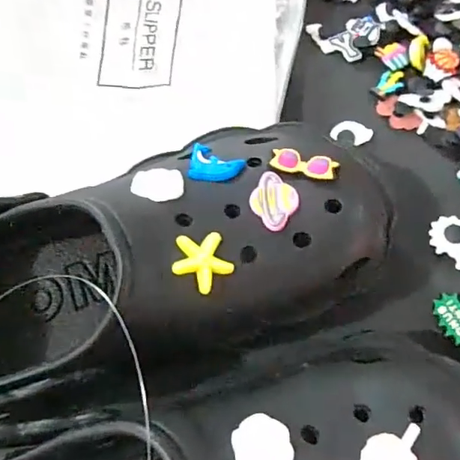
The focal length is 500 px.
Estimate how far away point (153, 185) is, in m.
0.228
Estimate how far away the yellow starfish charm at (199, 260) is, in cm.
20.9
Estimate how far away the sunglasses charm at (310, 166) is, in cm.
23.6
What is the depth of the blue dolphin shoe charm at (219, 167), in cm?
24.6
